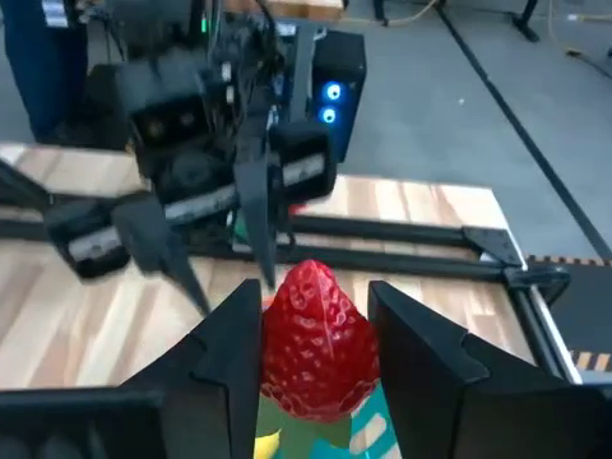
Prompt: Range to the red strawberry at (x=318, y=338)? (in feet) Leave out the unit.
Response: 0.3

Prompt: Depth estimate for the point at (x=550, y=370), please. (in feet) Leave out the unit.
Response: 1.4

Prompt: What's the distance between the red strawberry at (x=318, y=338) and the point at (x=599, y=338)? (in feet) Leave out the unit.
Response: 6.0

Prompt: Which is more close to camera, the point at (x=488, y=165) or the point at (x=599, y=338)?
Response: point at (x=599, y=338)

Prompt: Report the depth value at the point at (x=508, y=304). (in feet) Leave out the unit.
Response: 1.6

Prompt: What's the z-distance of the point at (x=556, y=161) from the camera? (in feet) Leave out the unit.
Response: 8.0

